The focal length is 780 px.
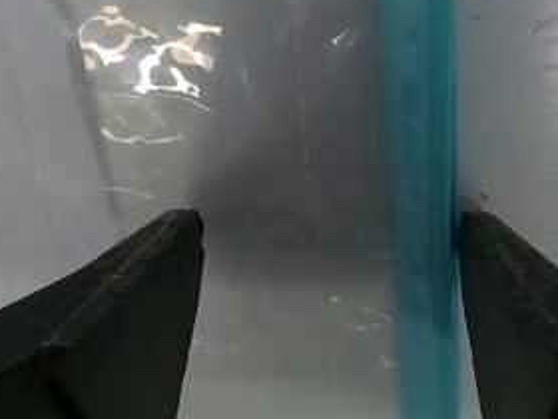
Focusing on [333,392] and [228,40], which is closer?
[228,40]

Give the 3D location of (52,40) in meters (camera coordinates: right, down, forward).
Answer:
(-0.039, -0.029, 0.137)

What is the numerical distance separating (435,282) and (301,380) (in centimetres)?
3.8

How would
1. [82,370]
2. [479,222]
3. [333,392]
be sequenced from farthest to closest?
[333,392] → [479,222] → [82,370]

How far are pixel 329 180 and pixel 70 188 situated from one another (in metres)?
0.049

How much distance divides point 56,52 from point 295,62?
42 mm

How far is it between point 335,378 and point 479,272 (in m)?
0.061

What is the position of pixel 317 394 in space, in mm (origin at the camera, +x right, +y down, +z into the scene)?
(9, 40, 173)

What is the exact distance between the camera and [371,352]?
6.47 inches

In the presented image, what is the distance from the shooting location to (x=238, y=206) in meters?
0.150

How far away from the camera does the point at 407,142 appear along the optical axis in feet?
0.452

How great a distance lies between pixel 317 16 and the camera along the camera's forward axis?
128 mm

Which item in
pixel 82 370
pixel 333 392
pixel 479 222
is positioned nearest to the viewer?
pixel 82 370

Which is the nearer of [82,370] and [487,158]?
[82,370]

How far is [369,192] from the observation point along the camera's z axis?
0.474 feet

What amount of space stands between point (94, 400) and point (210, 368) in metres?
0.082

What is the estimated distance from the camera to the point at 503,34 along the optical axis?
0.409 ft

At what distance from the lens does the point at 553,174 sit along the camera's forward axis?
13.7 centimetres

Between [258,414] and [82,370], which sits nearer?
[82,370]

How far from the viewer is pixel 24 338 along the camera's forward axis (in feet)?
0.301

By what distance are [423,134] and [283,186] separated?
0.028 meters

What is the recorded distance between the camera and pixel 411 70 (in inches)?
5.14

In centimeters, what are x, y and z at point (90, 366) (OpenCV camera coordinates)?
(-2.1, 1.7, 9.2)
